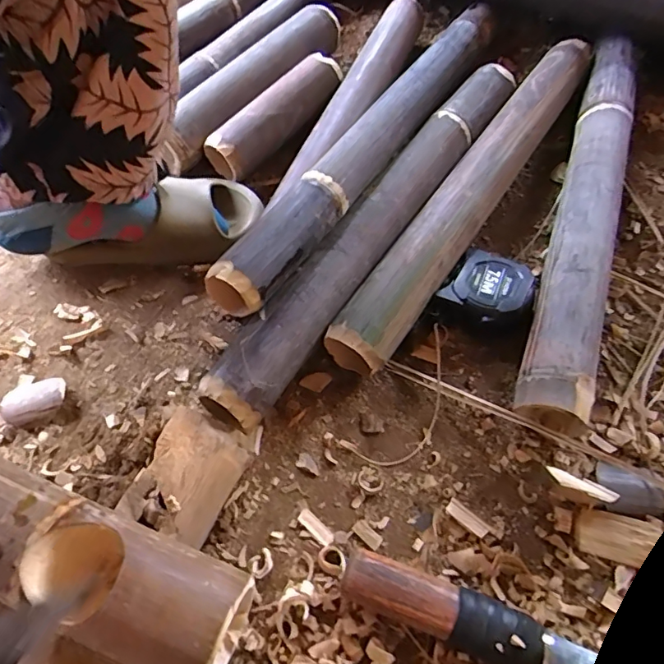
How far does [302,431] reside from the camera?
448 mm

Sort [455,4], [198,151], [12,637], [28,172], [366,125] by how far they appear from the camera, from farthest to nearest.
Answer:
[455,4] → [198,151] → [366,125] → [28,172] → [12,637]

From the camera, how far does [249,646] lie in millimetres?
346

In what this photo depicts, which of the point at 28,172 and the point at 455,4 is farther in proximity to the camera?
the point at 455,4

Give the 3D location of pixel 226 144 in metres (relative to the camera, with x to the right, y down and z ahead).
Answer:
(-0.119, -0.212, 0.573)

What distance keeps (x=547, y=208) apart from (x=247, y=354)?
1.289 ft

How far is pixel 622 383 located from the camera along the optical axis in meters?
0.462

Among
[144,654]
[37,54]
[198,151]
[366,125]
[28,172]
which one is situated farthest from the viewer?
[198,151]

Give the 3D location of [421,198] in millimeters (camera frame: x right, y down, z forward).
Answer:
(96, -142, 540)

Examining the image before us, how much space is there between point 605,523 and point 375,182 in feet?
1.217

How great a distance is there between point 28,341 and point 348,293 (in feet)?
1.038

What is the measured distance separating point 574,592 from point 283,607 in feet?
0.693

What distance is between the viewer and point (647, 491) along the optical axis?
1.329 feet

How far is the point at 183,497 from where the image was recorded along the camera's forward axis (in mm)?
375

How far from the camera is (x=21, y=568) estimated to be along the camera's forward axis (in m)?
0.300

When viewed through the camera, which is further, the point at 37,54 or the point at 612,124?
the point at 612,124

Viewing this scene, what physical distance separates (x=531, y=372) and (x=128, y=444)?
1.132ft

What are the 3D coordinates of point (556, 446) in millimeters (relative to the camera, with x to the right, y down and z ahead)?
(191, 97, 430)

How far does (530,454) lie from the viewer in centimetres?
43.0

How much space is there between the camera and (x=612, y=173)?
519 mm

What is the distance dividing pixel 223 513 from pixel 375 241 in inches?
11.03

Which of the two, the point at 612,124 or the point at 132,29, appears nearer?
the point at 132,29

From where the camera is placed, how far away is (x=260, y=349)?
1.384 feet
